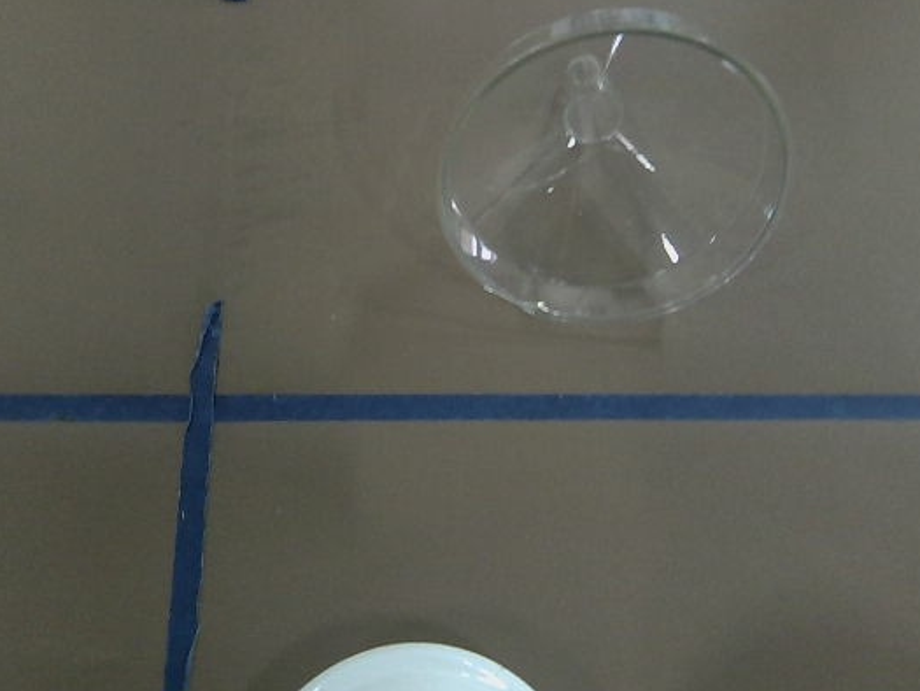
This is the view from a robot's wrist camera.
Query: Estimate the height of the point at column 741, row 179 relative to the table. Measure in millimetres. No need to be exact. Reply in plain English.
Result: The point at column 741, row 179 is 0 millimetres above the table.
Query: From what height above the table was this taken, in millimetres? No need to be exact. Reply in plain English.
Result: The camera is 288 millimetres above the table.
